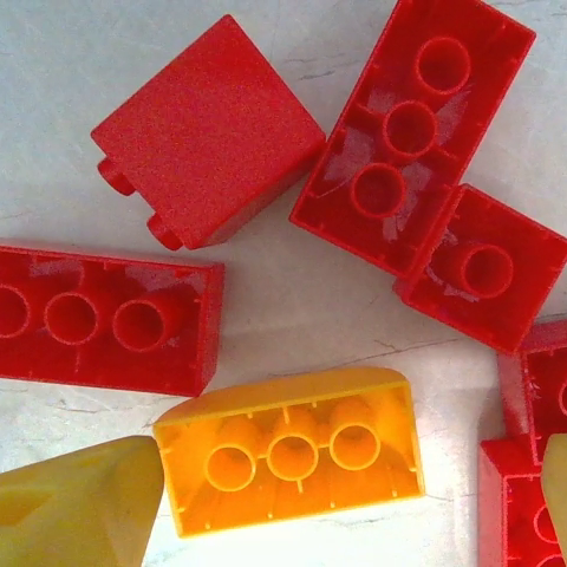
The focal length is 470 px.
If a sheet slid horizontally across the camera's lens and covered the red brick @ [89, 328] before the orange brick @ [293, 450], which side did it come in from, left or right?
[a] right
[b] left
[b] left
If a sheet slid horizontally across the camera's lens and covered the red brick @ [89, 328] before the red bricks @ [415, 130], which side did it come in from, right or left?
[a] left
[b] right
[a] left
If the orange brick @ [293, 450] were stacked directly on top of the red bricks @ [415, 130], which way would the orange brick @ [293, 450] have to shift sideways in the image: right or left?
[a] left
[b] right
[b] right
Counting pixel rows from the top of the image, which of the red bricks @ [415, 130] or the red brick @ [89, 328] has the lower row index?
[a] the red brick
[b] the red bricks
[b] the red bricks
